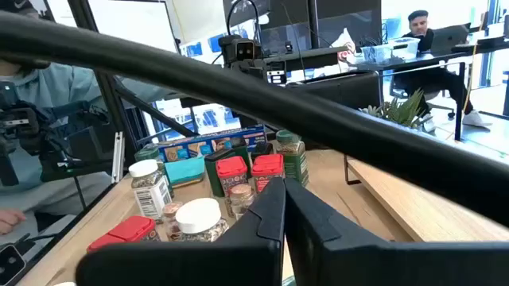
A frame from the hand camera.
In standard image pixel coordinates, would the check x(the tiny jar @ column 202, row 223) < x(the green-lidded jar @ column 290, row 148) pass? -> Yes.
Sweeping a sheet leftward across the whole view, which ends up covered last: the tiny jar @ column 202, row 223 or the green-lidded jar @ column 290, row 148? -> The tiny jar.
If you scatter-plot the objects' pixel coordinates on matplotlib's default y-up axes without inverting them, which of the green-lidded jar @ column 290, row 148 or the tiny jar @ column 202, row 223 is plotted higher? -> The tiny jar.
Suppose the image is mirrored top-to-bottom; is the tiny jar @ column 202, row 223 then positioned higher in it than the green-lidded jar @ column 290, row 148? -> Yes.
